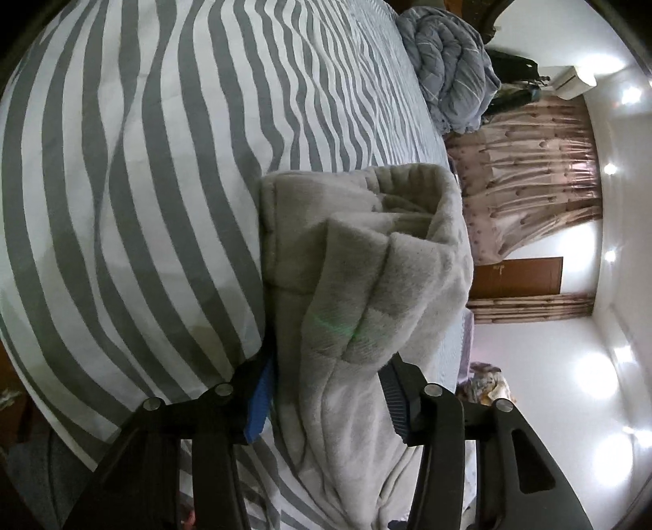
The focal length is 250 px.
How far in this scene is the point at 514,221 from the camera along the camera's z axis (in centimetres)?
265.8

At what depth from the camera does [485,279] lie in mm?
3248

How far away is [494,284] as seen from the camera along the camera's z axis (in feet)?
10.502

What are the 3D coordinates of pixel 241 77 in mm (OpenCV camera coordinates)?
(-34, -79, 73)

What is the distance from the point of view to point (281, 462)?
0.101 meters

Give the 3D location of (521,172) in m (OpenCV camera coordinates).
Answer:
(2.548, -1.344, 2.329)

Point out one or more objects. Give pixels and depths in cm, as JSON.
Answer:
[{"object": "wooden door", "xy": [518, 277], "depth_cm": 294.2}, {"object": "pants", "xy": [367, 285], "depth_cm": 8.4}]

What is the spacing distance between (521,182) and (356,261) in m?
3.648

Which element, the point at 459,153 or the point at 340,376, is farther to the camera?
the point at 459,153

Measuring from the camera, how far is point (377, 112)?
188 mm

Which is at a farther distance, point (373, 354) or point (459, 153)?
point (459, 153)

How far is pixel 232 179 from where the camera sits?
78mm

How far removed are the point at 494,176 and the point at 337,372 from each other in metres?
3.555

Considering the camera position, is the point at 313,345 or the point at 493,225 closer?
the point at 313,345

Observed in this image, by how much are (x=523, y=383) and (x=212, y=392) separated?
3416 millimetres

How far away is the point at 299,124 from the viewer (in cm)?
10.3

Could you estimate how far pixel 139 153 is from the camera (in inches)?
1.91

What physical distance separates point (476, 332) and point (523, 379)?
1173 millimetres
